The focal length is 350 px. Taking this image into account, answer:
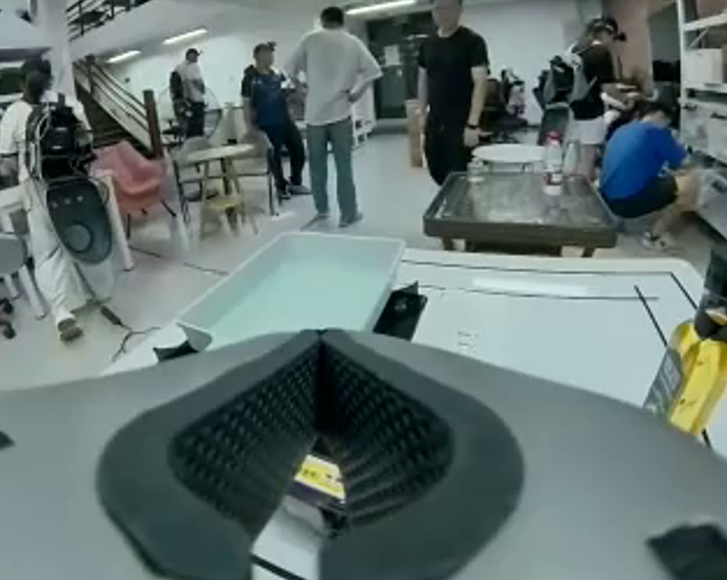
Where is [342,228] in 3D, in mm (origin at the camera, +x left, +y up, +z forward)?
(169, 497, 2867)

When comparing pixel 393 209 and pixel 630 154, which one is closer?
pixel 630 154

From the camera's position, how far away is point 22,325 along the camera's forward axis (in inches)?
66.94

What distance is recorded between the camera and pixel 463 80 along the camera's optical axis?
1.798 meters

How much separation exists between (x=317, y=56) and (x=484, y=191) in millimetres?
1712

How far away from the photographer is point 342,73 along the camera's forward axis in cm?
217.6

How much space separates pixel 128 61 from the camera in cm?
414.4

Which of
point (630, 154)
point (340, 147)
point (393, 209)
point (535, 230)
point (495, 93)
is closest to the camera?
point (535, 230)

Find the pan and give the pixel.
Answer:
(279, 277)

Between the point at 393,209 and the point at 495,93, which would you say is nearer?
the point at 393,209

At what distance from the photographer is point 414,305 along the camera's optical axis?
0.388 metres

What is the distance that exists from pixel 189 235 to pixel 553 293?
3.043 meters

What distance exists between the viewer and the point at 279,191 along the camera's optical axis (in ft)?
11.703

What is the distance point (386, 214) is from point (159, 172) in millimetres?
2299

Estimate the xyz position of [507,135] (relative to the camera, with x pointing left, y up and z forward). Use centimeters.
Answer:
(-194.6, 190.6, 414.6)

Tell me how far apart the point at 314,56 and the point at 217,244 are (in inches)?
66.76

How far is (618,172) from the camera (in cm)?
192.0

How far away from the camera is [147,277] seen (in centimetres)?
228.1
